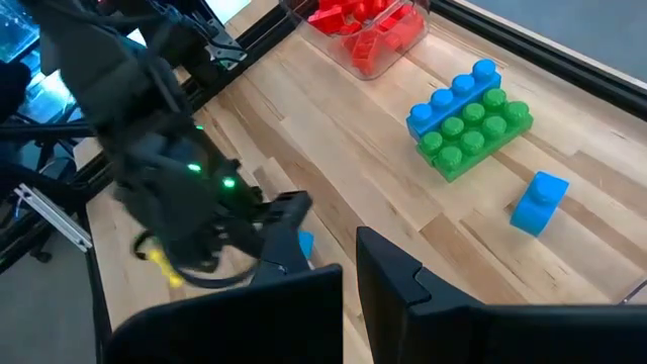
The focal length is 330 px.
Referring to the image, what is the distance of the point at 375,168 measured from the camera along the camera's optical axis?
46.4cm

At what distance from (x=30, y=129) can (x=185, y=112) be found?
1.393 ft

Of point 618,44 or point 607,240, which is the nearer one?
point 607,240

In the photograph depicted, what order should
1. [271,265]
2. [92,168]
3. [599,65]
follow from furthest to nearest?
[92,168], [599,65], [271,265]

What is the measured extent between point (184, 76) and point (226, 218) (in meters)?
0.503

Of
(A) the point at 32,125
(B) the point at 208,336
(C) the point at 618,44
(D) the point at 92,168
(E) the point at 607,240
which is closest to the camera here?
(B) the point at 208,336

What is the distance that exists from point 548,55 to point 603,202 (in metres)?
0.207

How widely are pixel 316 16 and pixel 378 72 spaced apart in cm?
18.2

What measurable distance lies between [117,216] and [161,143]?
17.86 inches

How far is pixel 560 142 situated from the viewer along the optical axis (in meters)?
0.392

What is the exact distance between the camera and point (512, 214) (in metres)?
0.378

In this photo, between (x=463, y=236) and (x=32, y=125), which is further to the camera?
(x=32, y=125)

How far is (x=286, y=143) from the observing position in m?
0.542

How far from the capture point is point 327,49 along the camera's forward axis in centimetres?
55.0

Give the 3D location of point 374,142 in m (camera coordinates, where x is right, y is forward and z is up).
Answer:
(0.065, 0.483, 0.059)

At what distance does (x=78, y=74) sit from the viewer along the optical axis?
271mm

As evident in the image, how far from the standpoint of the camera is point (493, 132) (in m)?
0.390

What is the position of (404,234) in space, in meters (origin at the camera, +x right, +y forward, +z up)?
(0.094, 0.411, -0.065)

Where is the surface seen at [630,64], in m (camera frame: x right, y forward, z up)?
(1.155, 1.252, 0.453)

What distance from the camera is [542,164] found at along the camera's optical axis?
0.389 m

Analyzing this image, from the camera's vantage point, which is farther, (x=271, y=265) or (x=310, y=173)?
(x=310, y=173)

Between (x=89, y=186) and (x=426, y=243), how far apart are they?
0.648m

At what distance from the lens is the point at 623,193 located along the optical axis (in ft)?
1.143
